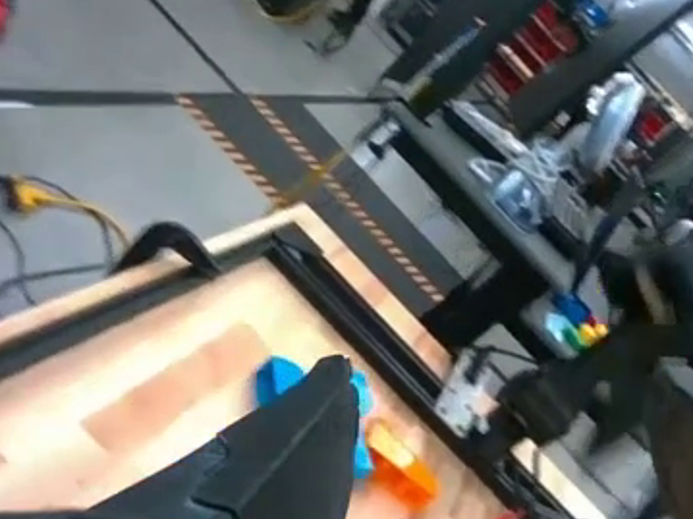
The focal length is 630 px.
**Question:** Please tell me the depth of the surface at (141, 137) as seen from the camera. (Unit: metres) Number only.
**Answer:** 2.407

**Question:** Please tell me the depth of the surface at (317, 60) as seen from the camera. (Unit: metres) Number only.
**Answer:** 4.501

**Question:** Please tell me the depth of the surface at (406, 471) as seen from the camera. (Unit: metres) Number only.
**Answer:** 0.625

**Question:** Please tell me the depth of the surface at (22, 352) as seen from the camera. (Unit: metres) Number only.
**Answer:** 0.481

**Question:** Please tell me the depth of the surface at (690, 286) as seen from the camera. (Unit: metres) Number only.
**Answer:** 0.290

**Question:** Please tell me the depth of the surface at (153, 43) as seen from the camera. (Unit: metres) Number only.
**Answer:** 3.010

